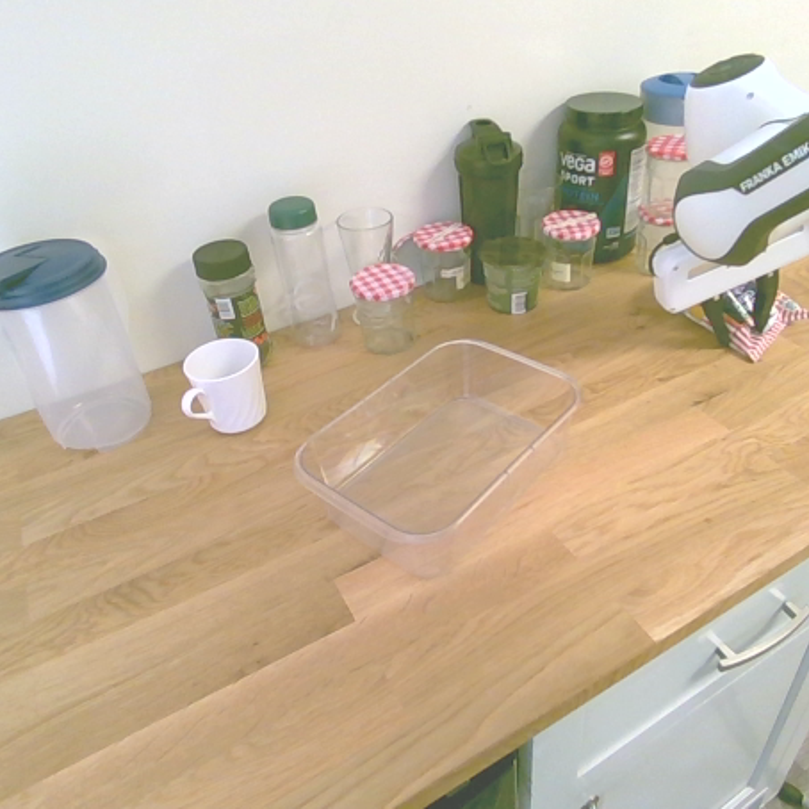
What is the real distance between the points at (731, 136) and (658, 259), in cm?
15.2
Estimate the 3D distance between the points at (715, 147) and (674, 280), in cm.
15.4
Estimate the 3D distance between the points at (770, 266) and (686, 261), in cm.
11.0
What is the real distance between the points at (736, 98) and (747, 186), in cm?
13.5
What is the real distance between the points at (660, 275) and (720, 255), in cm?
16.8
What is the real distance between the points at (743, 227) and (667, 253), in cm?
19.3
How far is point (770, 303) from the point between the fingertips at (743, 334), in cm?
5.3
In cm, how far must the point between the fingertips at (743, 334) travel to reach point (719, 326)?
5.6
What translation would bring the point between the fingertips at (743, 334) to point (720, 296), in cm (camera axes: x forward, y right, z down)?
-6.2, -5.4, -3.9
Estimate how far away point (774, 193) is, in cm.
54.1
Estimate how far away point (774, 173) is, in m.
0.530
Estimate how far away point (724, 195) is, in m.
0.581
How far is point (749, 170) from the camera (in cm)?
54.8
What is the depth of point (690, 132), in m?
0.690
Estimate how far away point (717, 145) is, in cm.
67.4
